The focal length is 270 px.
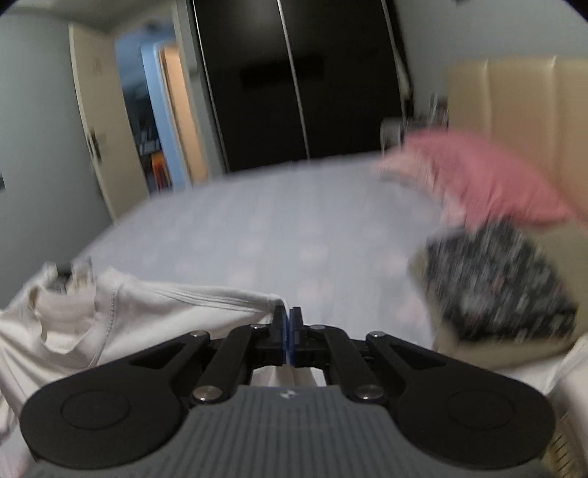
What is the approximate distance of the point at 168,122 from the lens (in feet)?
10.46

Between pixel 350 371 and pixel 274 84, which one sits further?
pixel 274 84

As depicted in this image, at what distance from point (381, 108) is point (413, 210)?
166.5 centimetres

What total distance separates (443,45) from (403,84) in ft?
2.14

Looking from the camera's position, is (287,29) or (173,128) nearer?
(287,29)

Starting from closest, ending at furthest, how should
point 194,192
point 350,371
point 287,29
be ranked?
point 350,371, point 194,192, point 287,29

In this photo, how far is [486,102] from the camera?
895 millimetres

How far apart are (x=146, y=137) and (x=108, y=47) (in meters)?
1.82

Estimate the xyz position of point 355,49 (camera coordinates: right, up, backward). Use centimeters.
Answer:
(53.9, 165.9, -181.5)

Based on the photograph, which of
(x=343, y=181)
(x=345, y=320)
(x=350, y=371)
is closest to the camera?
(x=350, y=371)

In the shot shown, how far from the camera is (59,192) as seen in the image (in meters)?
1.47

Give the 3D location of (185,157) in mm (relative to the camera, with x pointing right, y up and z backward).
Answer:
(-1456, 1248, -3461)

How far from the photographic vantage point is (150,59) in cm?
278.6

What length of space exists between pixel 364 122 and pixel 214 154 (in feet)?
4.42

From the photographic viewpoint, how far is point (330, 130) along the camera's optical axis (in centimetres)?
215.6

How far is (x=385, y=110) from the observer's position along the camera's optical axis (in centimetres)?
201.7

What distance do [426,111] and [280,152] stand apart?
1.29 metres

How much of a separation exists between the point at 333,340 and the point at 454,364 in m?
0.04

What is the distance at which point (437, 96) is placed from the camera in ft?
5.13

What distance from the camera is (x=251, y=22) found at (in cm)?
176.5

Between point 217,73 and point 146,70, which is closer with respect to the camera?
point 217,73

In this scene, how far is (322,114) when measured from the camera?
6.883 feet

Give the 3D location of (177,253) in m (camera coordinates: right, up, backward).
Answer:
(-0.357, -0.018, -0.813)
